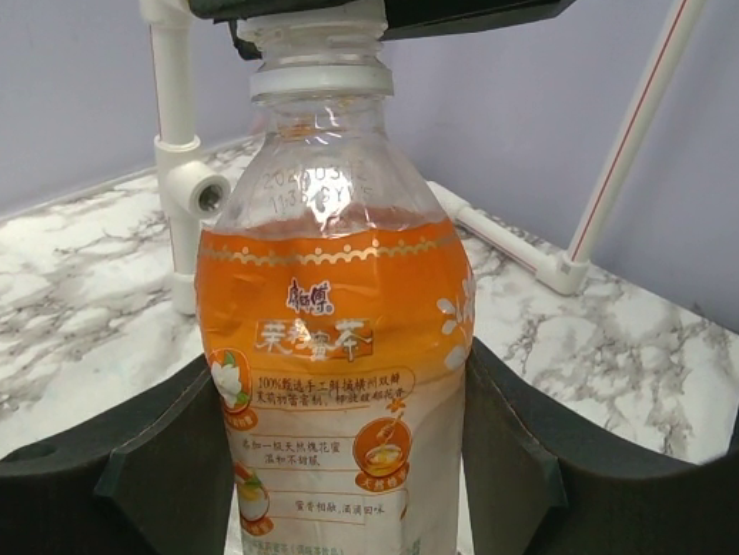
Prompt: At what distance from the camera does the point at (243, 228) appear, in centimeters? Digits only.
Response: 11.0

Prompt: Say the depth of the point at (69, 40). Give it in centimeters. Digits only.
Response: 59.8

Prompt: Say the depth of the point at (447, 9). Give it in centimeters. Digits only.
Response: 13.2

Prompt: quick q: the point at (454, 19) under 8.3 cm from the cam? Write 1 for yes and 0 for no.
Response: 0

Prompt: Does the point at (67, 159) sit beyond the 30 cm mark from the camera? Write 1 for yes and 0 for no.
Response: 1

